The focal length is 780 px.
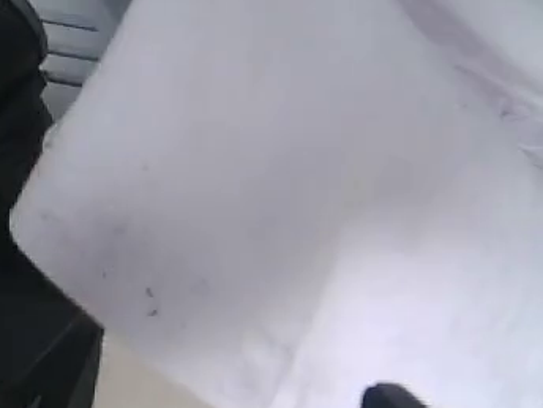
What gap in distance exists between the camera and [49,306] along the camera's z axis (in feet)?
1.377

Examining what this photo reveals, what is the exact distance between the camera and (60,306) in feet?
1.378

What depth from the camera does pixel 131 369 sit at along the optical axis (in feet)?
1.376

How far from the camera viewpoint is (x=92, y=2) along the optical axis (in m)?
0.568
